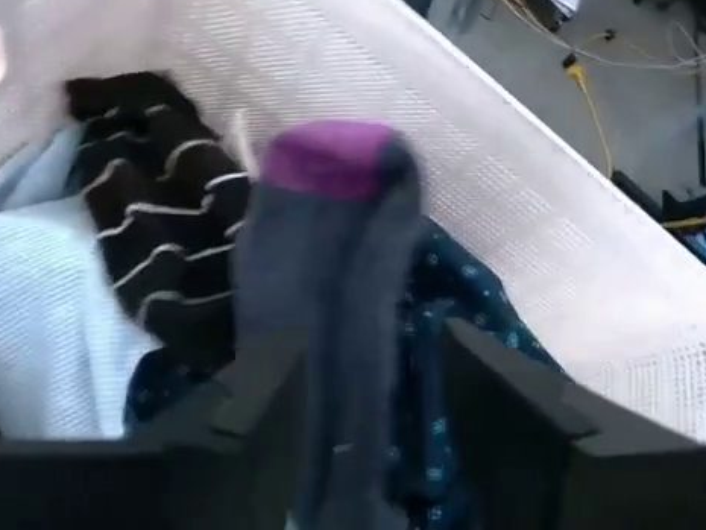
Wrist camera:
<question>Work out how far left or right the grey sock at (340, 272) is from the claw.</question>
<answer>Looks like 0.9 cm left.</answer>
<question>How much further along its pointing direction must the tool tip go to reach the level of the grey sock at (340, 272)?</question>
<answer>4.0 cm forward.</answer>
